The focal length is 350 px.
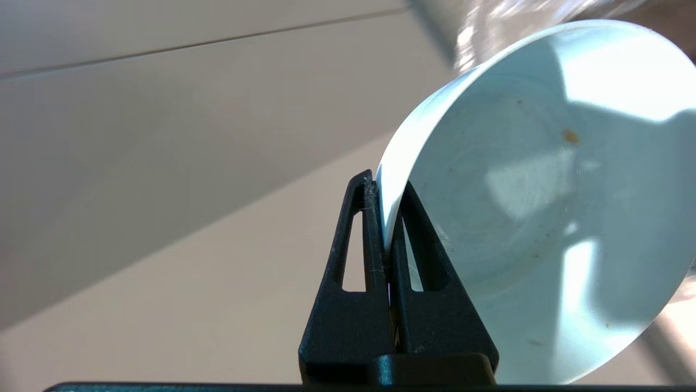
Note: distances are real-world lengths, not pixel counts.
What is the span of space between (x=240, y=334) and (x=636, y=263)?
12.40 inches

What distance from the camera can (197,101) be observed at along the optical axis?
42.2 cm

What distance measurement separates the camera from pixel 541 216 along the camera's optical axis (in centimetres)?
20.7

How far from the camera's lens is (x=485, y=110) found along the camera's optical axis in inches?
6.89

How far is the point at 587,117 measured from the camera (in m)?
0.18

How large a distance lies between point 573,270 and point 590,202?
0.132ft

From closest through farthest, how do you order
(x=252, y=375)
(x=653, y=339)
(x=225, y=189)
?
1. (x=252, y=375)
2. (x=225, y=189)
3. (x=653, y=339)

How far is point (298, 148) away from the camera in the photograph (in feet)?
1.46

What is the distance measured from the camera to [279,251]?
0.39 metres

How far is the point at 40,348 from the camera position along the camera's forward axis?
28.8 centimetres

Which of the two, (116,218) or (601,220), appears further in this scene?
(116,218)

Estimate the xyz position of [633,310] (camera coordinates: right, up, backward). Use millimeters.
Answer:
(149, -56, -183)

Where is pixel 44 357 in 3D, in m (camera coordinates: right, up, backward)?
(-0.244, -0.126, -0.287)

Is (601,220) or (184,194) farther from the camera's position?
(184,194)

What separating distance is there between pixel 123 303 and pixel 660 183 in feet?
1.31

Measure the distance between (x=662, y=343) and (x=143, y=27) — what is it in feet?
2.82

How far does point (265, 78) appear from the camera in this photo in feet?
1.53

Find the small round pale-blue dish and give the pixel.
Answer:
(544,218)
